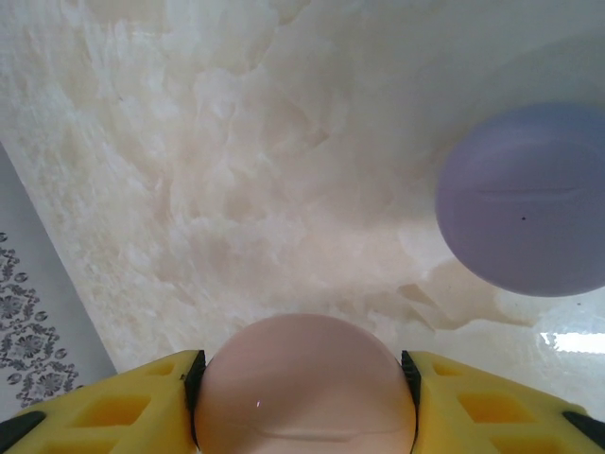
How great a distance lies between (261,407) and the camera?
76mm

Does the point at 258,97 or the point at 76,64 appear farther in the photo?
the point at 76,64

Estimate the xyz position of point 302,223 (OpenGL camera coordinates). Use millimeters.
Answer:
(0, 3, -168)

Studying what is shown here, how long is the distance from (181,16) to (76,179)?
0.234 m

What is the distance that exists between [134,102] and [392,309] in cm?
19.2

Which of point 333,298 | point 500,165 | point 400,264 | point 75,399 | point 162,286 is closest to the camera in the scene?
point 75,399

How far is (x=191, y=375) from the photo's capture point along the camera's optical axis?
7.8 centimetres

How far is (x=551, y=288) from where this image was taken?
9.1 cm

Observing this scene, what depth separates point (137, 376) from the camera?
0.250ft

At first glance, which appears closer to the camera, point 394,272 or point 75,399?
point 75,399

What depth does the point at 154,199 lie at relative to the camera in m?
0.253

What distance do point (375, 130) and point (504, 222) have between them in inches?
2.17

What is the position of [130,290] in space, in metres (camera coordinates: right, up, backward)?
(-0.164, -0.057, -0.353)

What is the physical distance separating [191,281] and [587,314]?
22.4cm

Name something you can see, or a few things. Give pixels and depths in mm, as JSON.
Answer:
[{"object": "lilac lid", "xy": [525, 199], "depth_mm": 87}]

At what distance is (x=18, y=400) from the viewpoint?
0.480 meters

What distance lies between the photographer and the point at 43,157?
37.8cm

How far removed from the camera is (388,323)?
157 mm
